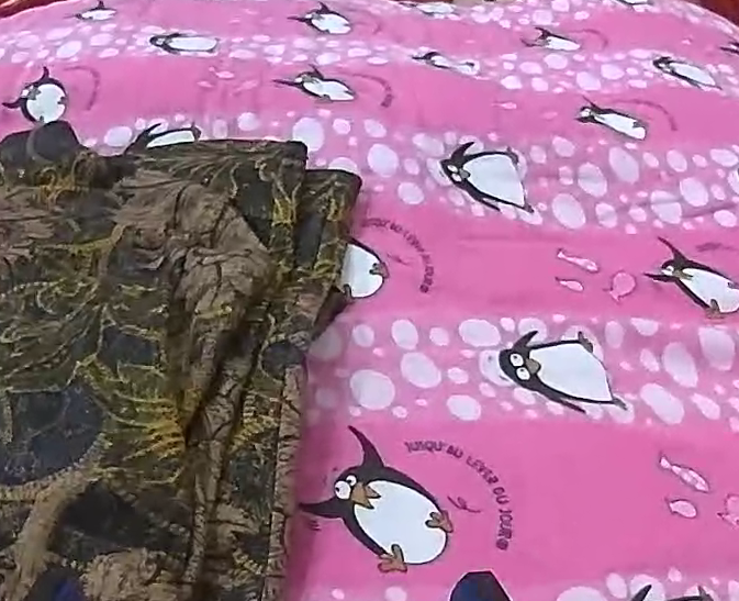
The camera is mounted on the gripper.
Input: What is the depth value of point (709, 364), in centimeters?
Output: Approximately 30.5 centimeters.
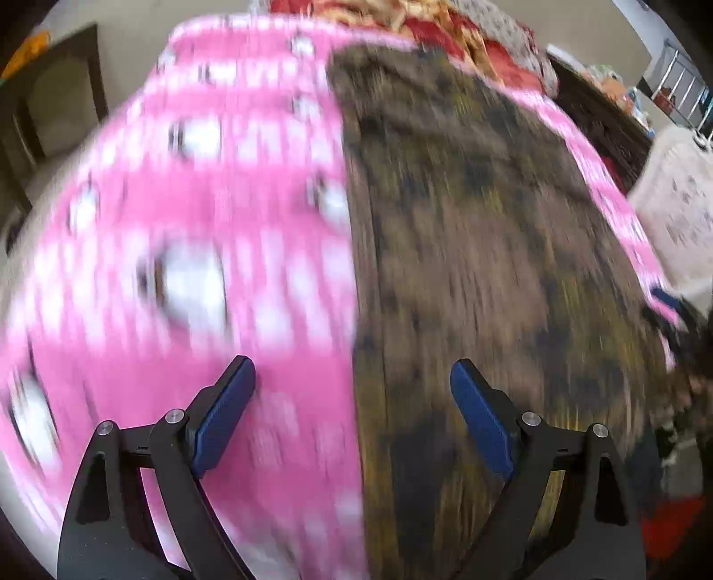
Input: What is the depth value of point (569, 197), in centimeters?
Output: Approximately 28.3 centimeters.
